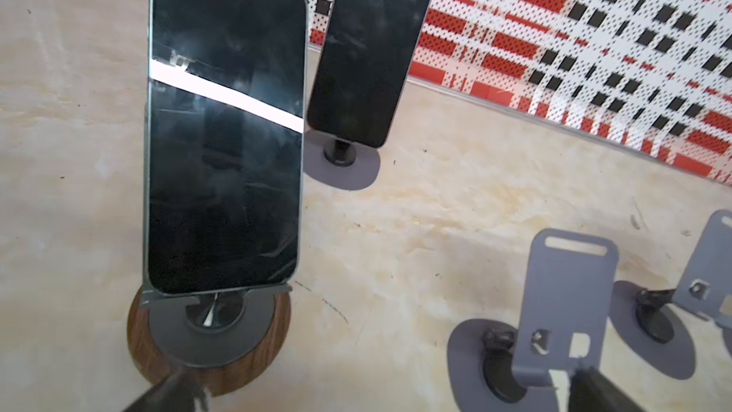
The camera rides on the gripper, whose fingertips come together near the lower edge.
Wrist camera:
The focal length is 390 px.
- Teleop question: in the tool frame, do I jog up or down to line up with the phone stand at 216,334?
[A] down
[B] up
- [A] down
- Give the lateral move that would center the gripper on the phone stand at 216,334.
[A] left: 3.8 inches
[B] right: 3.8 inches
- [A] left: 3.8 inches
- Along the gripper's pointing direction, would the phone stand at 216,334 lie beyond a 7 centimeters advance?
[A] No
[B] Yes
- [B] Yes
